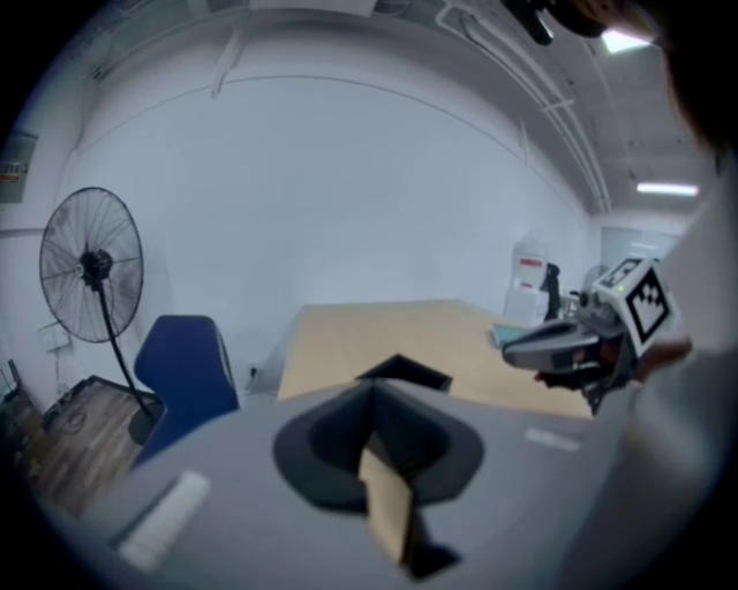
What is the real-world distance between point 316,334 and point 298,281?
1.275 feet

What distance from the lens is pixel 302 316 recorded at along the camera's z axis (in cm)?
70.5

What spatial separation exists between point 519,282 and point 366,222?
4.616ft

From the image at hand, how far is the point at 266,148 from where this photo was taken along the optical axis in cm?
62.7

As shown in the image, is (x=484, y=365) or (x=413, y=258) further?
(x=413, y=258)

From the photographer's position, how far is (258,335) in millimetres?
816

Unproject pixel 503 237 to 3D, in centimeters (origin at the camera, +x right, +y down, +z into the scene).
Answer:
(108.9, -47.2, 119.1)

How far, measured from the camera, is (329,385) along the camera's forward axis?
322 millimetres

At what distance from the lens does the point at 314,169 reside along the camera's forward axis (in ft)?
2.381

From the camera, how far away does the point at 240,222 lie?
68.0 cm

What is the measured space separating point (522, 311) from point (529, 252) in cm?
50.0

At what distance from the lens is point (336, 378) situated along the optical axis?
34.4cm

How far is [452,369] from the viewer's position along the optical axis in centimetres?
38.2

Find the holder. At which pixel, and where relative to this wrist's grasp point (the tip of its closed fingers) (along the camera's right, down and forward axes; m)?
[403, 371], offset (0.039, 0.058, 0.128)

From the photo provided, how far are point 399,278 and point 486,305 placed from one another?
2.781ft

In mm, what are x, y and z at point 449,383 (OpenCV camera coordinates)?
(93, 105, 184)

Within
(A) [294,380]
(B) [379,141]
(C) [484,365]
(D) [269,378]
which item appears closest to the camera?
(A) [294,380]

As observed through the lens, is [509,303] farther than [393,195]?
Yes
